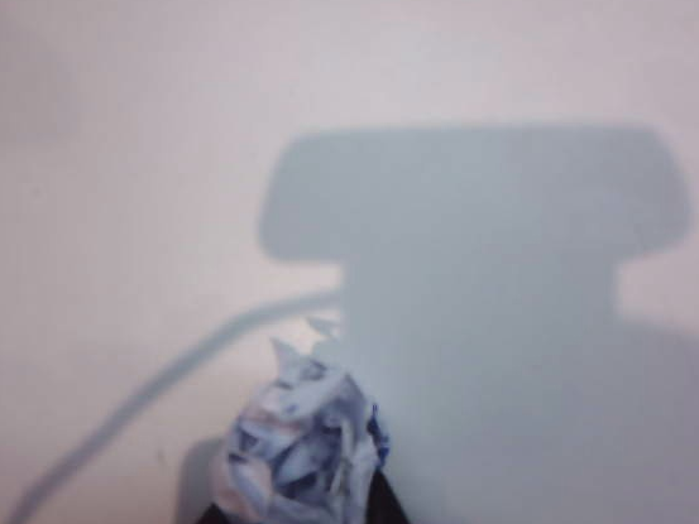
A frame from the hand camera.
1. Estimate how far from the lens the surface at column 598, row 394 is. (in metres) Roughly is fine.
0.11m.
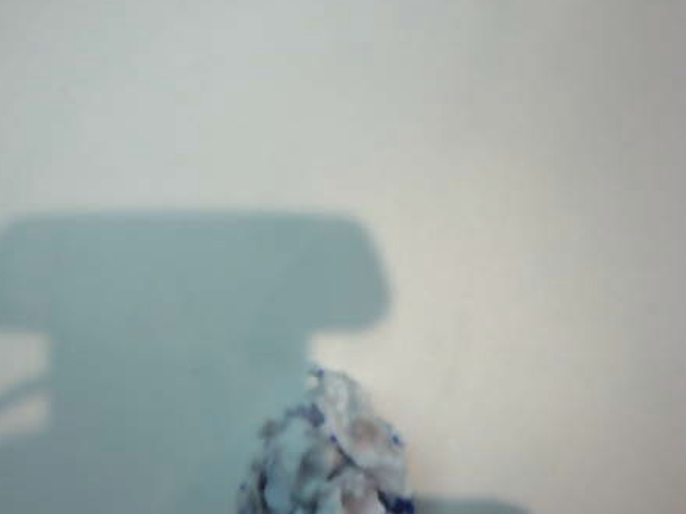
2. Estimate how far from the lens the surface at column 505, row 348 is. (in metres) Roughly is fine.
0.15m.
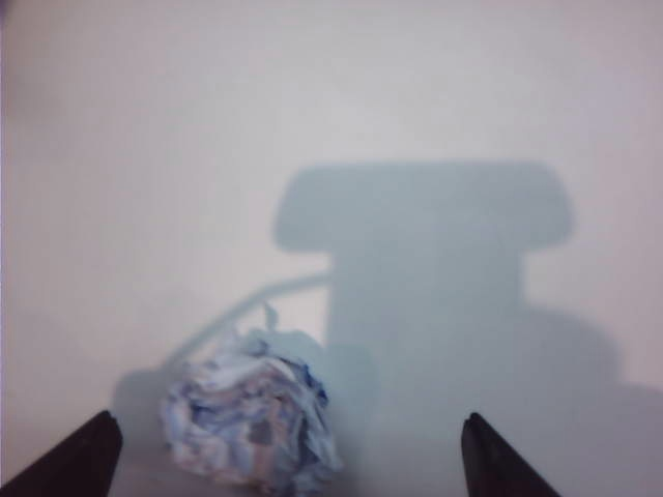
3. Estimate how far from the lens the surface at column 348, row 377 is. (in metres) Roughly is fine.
0.14m.
